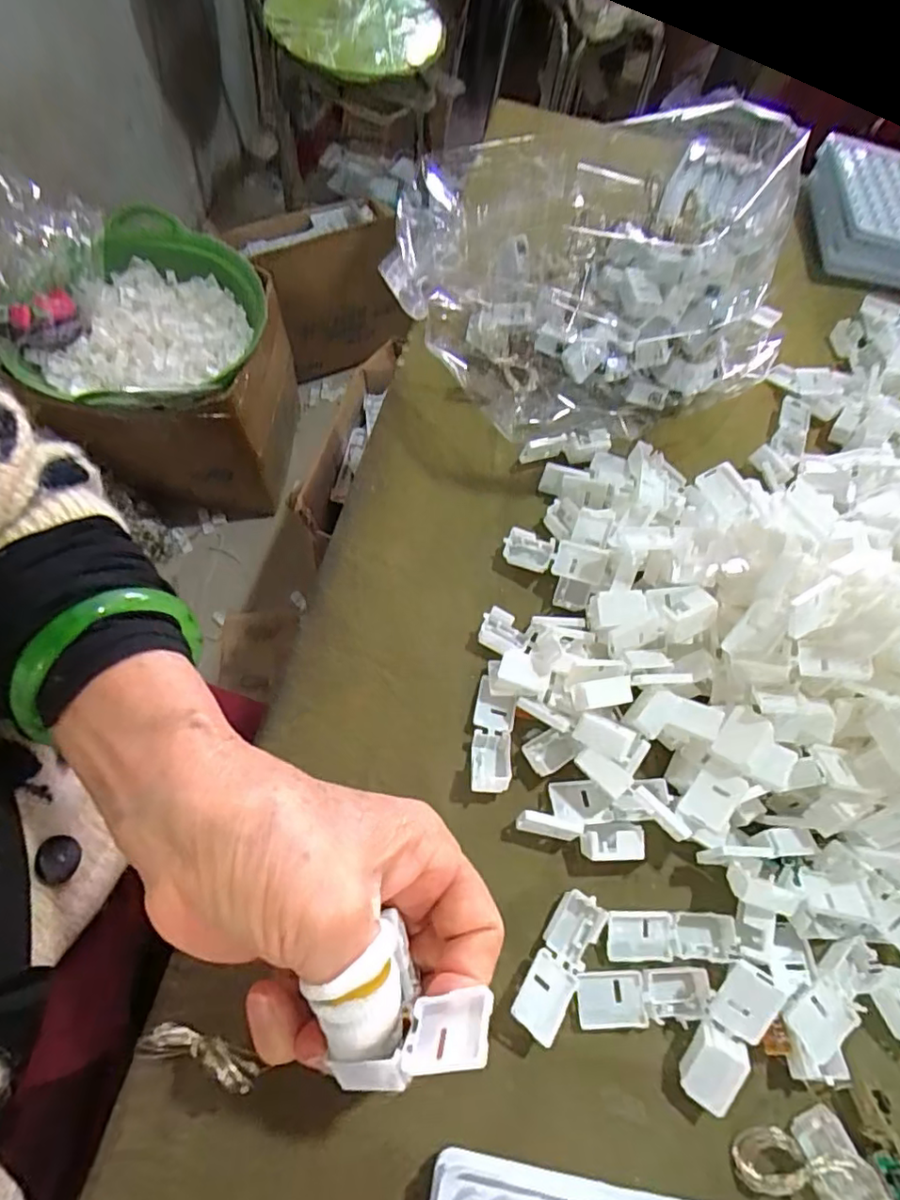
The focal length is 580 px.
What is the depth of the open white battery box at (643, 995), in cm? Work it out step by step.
Edges: (575, 1003), (711, 995)
Physical size ≈ 5.6 cm
Size in pixels = √((711 - 575)² + (1003 - 995)²) = 136 px
Distance = focal length × physical size / size in pixels = 580 × 5.6 / 136 = 23.9 cm
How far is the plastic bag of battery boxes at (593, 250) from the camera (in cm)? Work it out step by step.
Edges: (380, 272), (775, 272)
Physical size ≈ 25.1 cm
Size in pixels = 775 - 380 = 395 px
Distance = focal length × physical size / size in pixels = 580 × 25.1 / 395 = 36.9 cm
